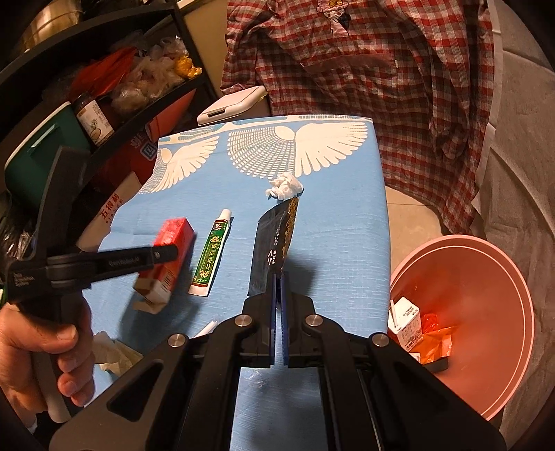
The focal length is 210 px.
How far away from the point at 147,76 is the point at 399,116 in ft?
2.73

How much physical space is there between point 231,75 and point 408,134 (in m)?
0.63

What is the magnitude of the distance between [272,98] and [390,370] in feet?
2.58

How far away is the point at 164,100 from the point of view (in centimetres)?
50.5

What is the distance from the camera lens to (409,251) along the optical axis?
0.50m

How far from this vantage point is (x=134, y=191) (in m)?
0.51

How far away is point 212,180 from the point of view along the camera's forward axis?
13.64 inches

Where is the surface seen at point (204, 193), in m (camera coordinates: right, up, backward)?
(-0.118, 0.051, -0.327)

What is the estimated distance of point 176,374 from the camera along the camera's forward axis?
0.159ft

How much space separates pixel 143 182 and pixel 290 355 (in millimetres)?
657

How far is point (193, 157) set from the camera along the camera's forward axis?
41.4cm

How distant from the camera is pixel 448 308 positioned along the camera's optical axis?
278 mm

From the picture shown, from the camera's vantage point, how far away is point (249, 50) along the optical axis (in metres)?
0.54

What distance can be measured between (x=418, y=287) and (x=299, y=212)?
0.22 metres

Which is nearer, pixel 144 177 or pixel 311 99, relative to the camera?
pixel 144 177

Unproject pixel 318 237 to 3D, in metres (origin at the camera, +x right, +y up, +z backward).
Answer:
(0.040, -0.012, -0.209)

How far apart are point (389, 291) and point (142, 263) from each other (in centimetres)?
19.6

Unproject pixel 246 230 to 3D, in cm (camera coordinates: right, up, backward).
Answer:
(-3.6, -0.6, -25.0)

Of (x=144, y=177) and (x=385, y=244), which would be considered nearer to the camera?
(x=385, y=244)

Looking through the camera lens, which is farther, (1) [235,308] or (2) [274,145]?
(2) [274,145]

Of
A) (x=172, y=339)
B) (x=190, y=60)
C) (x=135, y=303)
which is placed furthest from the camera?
(x=190, y=60)

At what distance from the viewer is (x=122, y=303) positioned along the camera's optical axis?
0.23m

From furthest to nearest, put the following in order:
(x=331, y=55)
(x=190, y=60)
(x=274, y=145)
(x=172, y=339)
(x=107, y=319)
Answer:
(x=190, y=60) → (x=331, y=55) → (x=274, y=145) → (x=107, y=319) → (x=172, y=339)
